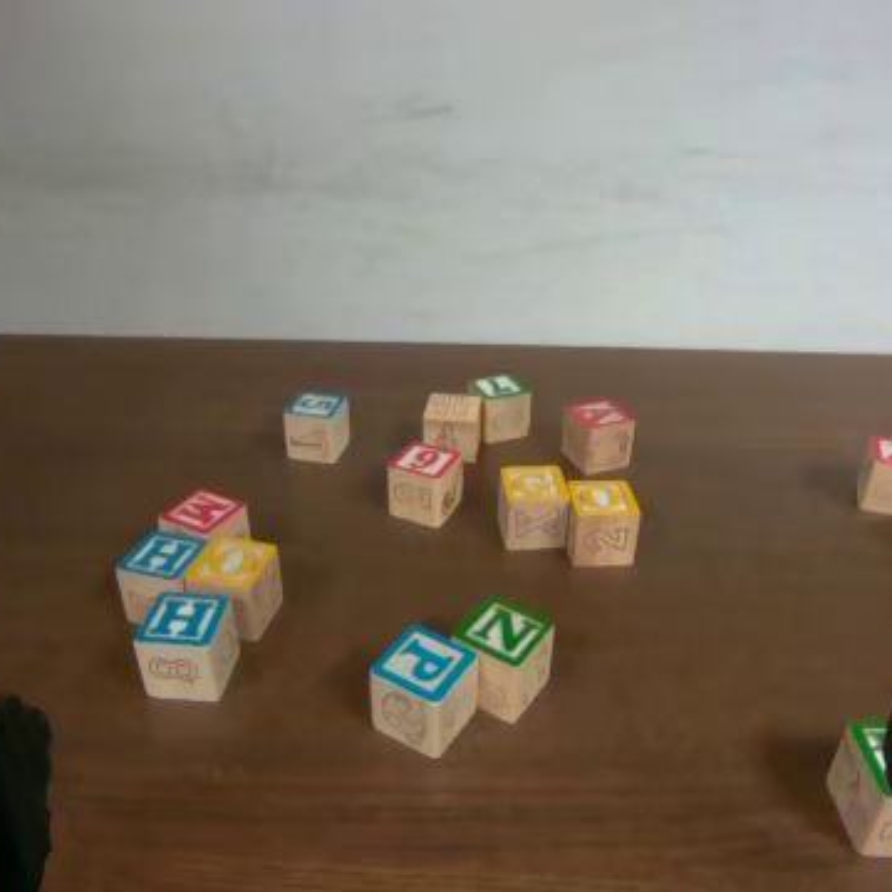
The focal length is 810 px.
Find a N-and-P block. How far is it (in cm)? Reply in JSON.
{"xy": [504, 630], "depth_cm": 30.8}
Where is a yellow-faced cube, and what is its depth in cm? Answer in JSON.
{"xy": [531, 504], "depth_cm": 38.8}
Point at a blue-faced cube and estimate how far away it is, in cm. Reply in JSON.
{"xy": [427, 670], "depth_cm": 29.0}
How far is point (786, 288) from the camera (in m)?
0.592
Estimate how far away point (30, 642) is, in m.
0.343
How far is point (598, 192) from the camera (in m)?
0.563
